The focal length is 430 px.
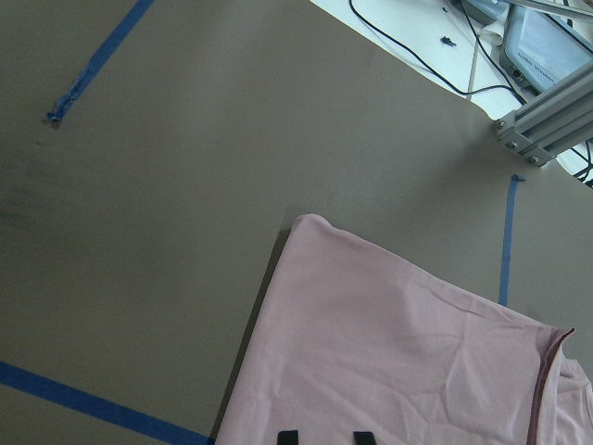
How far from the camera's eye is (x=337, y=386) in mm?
305

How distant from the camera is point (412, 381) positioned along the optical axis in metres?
0.33

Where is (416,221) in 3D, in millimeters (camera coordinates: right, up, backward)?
(109, 4, -393)

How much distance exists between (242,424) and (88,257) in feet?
0.47

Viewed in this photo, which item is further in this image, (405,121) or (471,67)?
(471,67)

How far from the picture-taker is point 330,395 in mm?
300

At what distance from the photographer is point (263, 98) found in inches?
14.56

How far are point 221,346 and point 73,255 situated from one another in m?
0.11

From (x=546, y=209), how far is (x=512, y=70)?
363mm

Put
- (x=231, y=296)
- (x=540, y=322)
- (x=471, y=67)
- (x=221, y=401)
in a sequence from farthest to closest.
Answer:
(x=471, y=67) → (x=540, y=322) → (x=231, y=296) → (x=221, y=401)

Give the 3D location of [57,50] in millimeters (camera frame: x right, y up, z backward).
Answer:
(-172, 125, -308)

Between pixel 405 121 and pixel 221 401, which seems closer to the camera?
pixel 221 401

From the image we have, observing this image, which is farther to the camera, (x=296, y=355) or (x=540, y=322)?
(x=540, y=322)

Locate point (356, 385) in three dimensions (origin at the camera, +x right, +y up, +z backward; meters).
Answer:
(0.043, -0.116, -0.311)

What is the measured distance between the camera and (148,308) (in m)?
0.27

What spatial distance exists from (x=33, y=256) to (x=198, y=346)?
0.371 ft

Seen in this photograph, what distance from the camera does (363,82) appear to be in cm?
42.9

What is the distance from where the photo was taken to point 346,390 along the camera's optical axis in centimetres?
30.6

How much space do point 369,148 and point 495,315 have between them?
0.19 meters

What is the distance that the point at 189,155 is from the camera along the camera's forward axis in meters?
0.32

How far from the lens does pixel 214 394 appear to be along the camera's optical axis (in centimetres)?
27.1

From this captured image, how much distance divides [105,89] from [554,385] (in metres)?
0.45

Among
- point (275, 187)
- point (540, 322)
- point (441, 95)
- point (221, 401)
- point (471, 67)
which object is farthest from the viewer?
point (471, 67)
